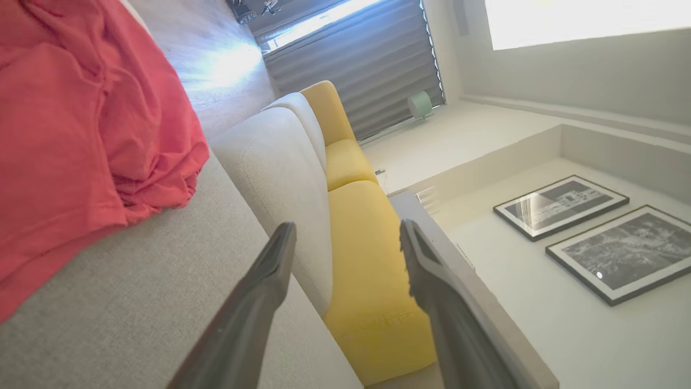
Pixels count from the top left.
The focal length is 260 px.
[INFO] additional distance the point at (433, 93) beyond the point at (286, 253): 3.60 meters
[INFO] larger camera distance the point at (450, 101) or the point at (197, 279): the point at (450, 101)
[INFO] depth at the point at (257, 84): 2.45 meters
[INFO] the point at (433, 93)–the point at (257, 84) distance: 2.45 meters
